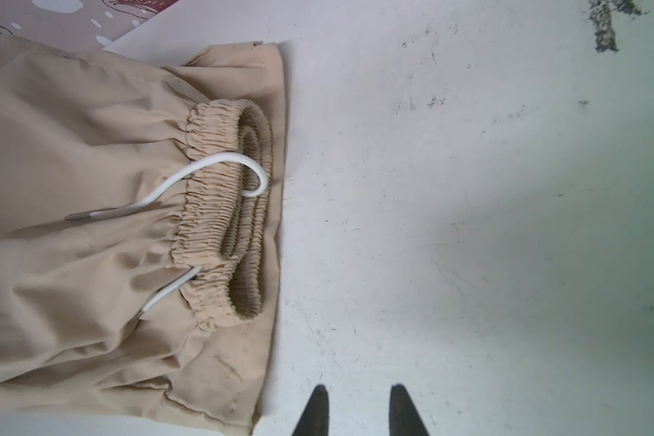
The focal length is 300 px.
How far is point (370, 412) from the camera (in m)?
0.178
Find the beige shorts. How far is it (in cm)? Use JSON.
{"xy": [76, 200], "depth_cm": 22.8}
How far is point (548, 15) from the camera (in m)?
0.187
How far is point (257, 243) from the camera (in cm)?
22.3
